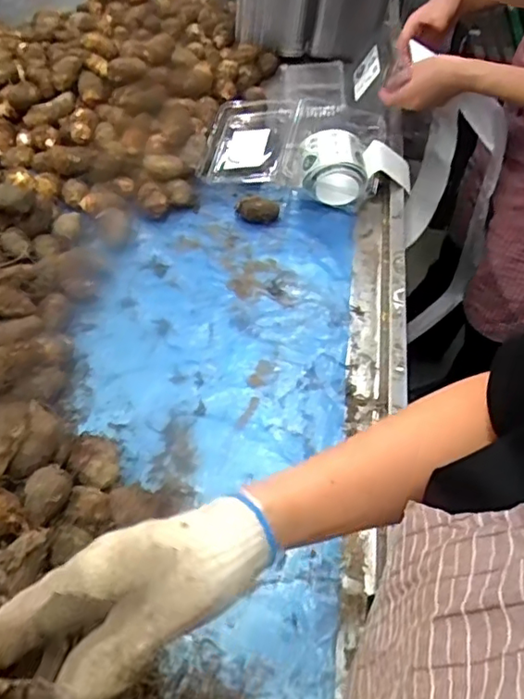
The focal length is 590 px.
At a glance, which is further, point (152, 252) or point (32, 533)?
point (152, 252)

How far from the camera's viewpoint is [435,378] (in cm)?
150.8

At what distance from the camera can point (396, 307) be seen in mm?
691

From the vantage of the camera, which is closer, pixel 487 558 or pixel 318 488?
pixel 487 558

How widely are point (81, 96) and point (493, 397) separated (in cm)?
76.6

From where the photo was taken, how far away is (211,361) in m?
0.679

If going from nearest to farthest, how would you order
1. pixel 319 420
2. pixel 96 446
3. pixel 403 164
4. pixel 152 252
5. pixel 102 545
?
pixel 102 545 < pixel 96 446 < pixel 319 420 < pixel 152 252 < pixel 403 164

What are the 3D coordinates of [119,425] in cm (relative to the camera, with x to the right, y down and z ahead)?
(-15.3, 8.0, 63.8)

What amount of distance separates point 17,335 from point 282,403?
0.301 metres

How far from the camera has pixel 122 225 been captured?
75.2 cm

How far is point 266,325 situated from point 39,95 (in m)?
0.521

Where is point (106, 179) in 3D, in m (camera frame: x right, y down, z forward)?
(-0.218, -0.239, 0.802)

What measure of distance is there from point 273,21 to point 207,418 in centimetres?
72.6

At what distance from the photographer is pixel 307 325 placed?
709 mm

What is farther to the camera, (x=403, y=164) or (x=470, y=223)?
(x=470, y=223)

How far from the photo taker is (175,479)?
602 mm

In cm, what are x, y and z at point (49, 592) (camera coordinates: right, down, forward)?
(-10.8, 12.2, 30.6)

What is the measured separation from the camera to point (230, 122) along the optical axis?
2.892 feet

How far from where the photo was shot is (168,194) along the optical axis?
78.9 cm

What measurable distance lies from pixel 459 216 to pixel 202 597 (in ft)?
3.420

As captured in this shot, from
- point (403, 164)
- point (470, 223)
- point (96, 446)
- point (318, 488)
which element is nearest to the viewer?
point (318, 488)

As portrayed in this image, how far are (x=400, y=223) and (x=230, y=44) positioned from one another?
487 millimetres

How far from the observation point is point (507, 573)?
26.2 centimetres
